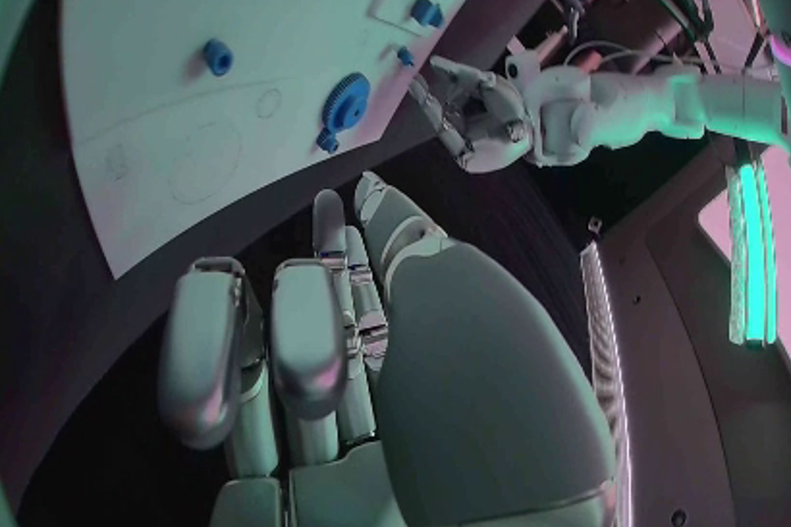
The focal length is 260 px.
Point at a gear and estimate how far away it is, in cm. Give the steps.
Position in the image: (346, 109)
Edge pixels: (326, 125), (369, 83)
Size in the image = √((369 − 326)² + (125 − 83)²) = 60 px
Physical size ≈ 5.9 cm
Depth = focal length × physical size ÷ size in the image = 260 × 5.9 ÷ 60 = 25.6 cm
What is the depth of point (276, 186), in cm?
26.0
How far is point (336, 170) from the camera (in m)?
0.378
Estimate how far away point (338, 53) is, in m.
0.187
